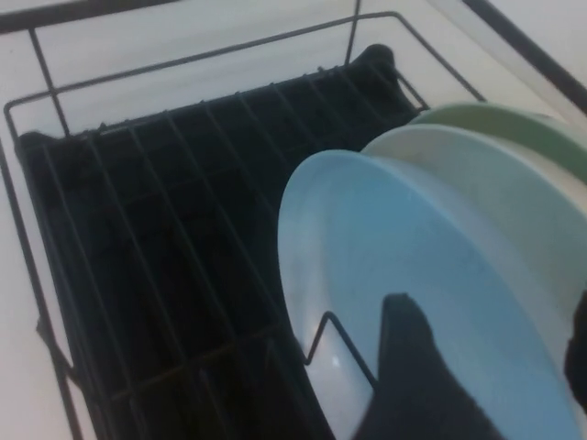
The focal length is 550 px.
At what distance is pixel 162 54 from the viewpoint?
18.12 inches

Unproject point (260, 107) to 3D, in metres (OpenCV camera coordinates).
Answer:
(-0.020, -0.094, 0.438)

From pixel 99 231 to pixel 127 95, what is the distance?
0.144 metres

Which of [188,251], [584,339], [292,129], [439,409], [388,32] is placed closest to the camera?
[439,409]

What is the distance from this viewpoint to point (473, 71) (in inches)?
18.96

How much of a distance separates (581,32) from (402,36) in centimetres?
15.1

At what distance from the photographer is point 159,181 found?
0.390 m

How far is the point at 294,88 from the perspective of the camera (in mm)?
449

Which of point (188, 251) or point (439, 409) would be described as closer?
point (439, 409)

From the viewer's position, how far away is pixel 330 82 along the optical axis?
45.4 cm

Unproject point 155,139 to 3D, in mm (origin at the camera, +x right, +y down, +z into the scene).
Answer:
(-98, -65, 417)

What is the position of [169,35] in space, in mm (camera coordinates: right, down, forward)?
(-96, -157, 458)

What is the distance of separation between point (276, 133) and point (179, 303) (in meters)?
0.158

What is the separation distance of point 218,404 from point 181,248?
0.355 feet

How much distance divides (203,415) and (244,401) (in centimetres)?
2.3

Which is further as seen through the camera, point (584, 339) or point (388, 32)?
point (388, 32)

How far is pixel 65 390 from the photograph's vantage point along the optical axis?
12.33 inches

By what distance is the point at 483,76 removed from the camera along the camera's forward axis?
47.8 cm

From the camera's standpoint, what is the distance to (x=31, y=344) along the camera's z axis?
0.340 metres

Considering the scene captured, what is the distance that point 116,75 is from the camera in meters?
0.449

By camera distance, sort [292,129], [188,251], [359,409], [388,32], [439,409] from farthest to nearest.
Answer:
[388,32], [292,129], [188,251], [359,409], [439,409]

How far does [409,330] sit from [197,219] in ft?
0.965
